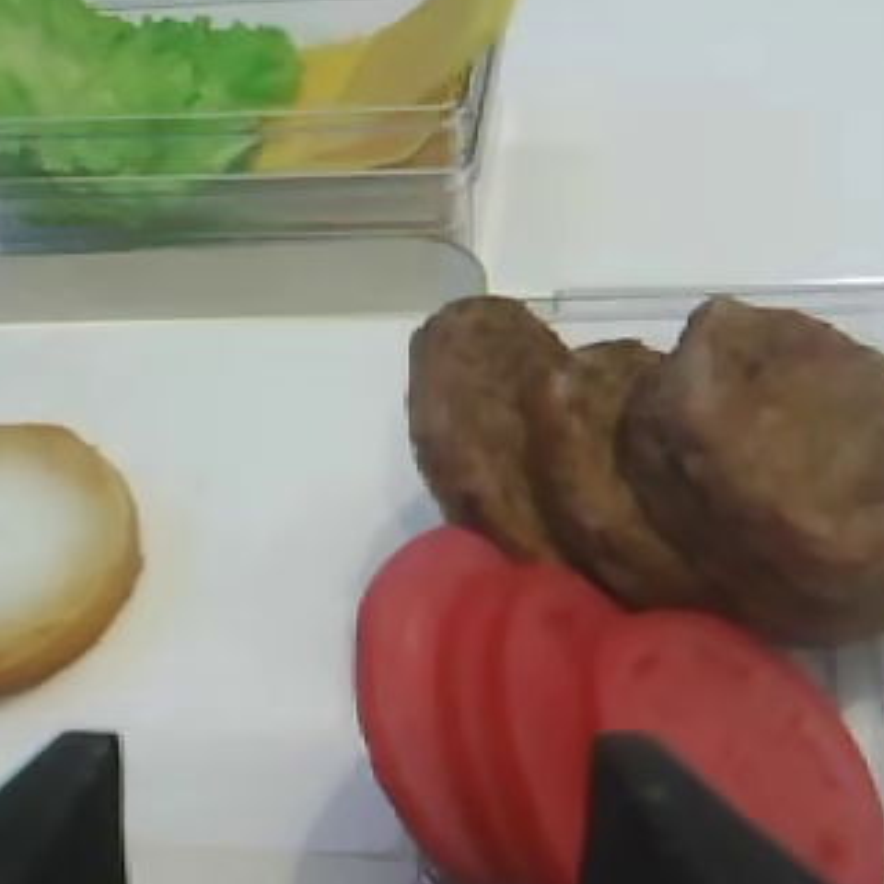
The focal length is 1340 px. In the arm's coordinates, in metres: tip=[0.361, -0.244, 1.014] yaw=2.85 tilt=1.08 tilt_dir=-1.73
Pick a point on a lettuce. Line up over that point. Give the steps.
Lettuce: at (9, 45)
Going straight down, the gripper lands: below the image
Error right in the image: about -0.158 m
Error up in the image: about 0.398 m
Image right, in the arm's axes = (cos(yaw), sin(yaw)) = (cos(2.85), sin(2.85)) = (-0.958, 0.287)
Image up, in the arm's axes = (-sin(yaw), cos(yaw)) = (-0.287, -0.958)
Move = error right * image right + error up * image up = -0.158 * (-0.958, 0.287) + 0.398 * (-0.287, -0.958) = (0.037, -0.427) m
Target = tip + move = (0.361, -0.244) + (0.037, -0.427) = (0.398, -0.671) m
Distance to move = sqrt(0.037^2 + (-0.427)^2) = 0.429 m
Lined up before the move (within 0.02 m)? 0.429 >= 0.02, so no
